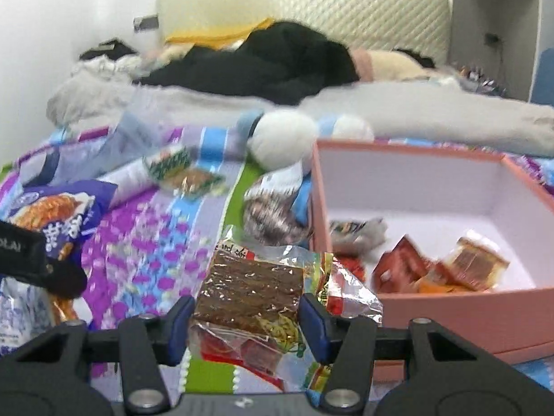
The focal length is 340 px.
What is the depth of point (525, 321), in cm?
21.0
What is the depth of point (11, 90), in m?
1.158
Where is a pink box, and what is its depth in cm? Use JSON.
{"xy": [431, 196], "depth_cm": 47.6}
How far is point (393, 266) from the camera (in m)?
0.349
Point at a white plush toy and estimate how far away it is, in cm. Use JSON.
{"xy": [281, 139], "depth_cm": 56.3}
